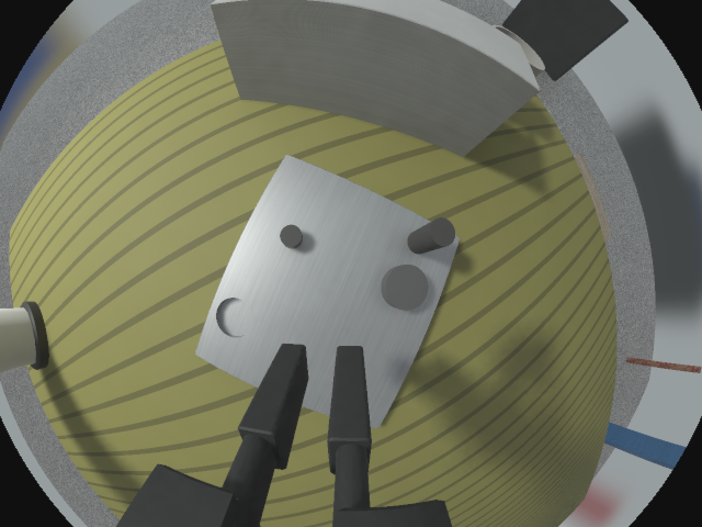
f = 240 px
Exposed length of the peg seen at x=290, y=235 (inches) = 0.4
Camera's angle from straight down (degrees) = 9
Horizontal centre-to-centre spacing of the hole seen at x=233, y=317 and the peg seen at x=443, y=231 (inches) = 5.3
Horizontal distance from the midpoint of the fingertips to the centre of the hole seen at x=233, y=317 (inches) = 2.3
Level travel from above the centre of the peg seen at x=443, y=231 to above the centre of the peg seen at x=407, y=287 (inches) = 1.3
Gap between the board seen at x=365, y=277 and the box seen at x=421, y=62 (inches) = 2.1
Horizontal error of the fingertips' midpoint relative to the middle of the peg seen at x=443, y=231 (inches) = 3.5
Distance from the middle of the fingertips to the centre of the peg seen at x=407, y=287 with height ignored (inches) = 2.4
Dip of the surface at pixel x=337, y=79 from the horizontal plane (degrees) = 90
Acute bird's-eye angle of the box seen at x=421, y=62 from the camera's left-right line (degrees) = 13
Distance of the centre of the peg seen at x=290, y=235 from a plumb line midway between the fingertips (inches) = 2.4
